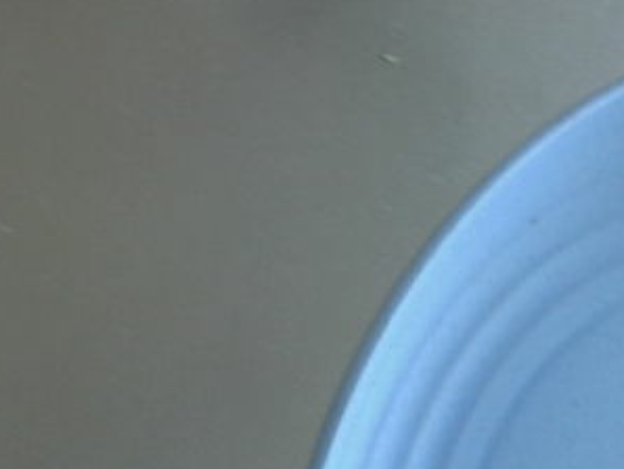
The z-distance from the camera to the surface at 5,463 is 29.3cm.
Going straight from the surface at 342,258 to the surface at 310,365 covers 3.8cm.
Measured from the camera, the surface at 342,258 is 34.2cm away.
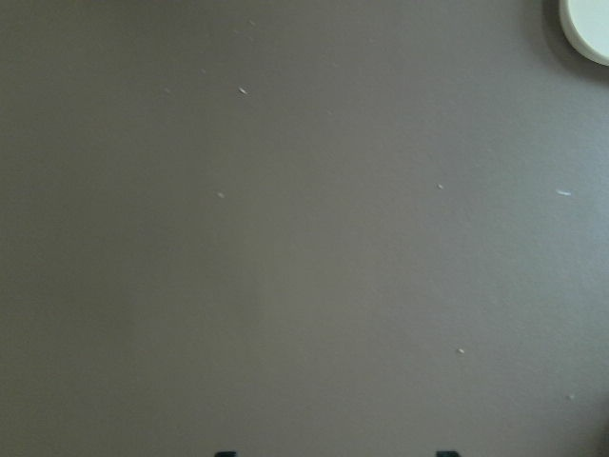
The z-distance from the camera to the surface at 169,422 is 22.0cm.
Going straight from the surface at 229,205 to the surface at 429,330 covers 13.5cm.
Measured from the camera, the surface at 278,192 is 24.6cm away.
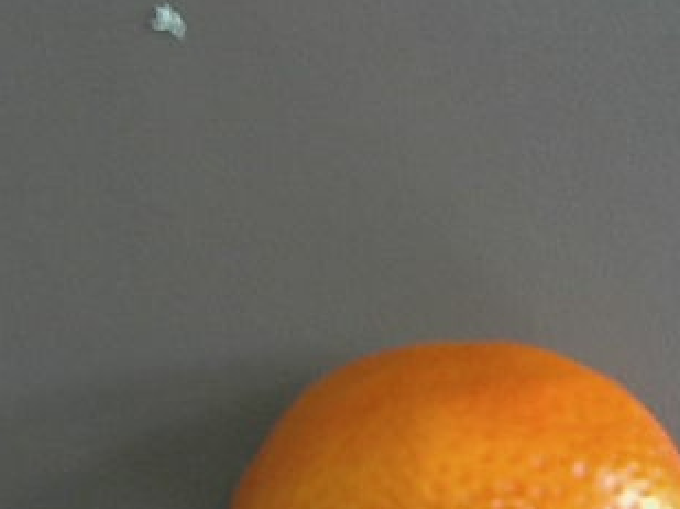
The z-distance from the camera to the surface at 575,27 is 17.1cm.
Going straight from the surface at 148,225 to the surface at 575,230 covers 7.3cm.
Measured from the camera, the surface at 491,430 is 13.6cm away.
